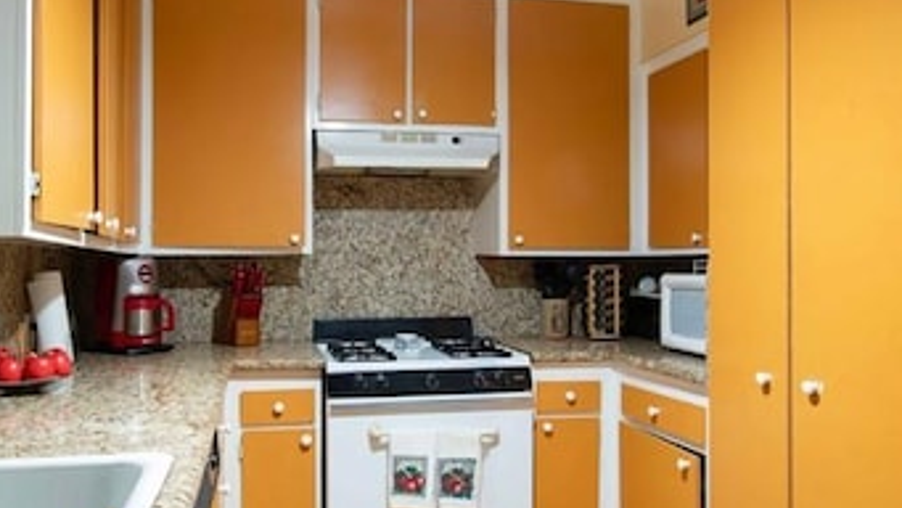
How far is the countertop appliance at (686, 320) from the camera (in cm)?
241.4
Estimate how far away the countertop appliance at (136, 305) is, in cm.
253.7
